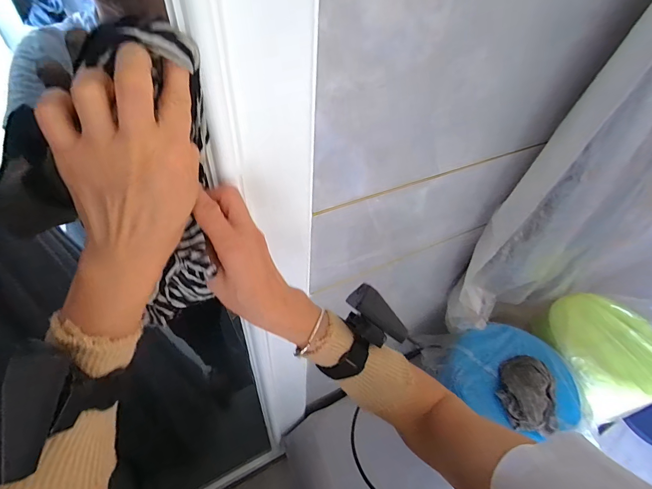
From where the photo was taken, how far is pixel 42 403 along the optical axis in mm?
195

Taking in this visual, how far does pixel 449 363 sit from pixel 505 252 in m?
0.415

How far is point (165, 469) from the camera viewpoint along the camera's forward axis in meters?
1.234

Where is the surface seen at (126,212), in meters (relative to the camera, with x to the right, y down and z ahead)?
(-0.135, -0.022, 0.236)

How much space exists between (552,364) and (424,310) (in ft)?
1.105

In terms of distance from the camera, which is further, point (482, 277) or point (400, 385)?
point (482, 277)

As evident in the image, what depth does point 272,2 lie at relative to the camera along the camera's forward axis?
0.867 feet

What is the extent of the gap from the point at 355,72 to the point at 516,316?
44.56 inches

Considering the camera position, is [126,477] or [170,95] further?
[126,477]

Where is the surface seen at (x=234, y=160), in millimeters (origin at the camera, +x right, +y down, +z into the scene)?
(-86, -79, 324)

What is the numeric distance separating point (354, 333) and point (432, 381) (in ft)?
0.396

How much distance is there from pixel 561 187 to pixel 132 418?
1.416 meters

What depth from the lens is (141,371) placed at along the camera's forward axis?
4.178 ft

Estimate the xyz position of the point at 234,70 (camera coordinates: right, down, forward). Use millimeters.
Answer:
(-73, -138, 277)

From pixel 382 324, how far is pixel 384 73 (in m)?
0.269

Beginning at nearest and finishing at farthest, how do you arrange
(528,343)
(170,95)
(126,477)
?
(170,95), (528,343), (126,477)

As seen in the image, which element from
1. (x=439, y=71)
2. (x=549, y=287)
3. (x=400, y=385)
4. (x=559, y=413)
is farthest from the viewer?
(x=549, y=287)

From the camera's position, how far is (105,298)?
239 millimetres

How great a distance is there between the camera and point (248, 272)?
0.296 meters

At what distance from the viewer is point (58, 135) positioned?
20.9 centimetres

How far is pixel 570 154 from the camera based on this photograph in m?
0.467

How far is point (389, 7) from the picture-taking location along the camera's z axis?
32.8 cm

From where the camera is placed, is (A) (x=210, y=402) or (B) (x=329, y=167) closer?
(B) (x=329, y=167)
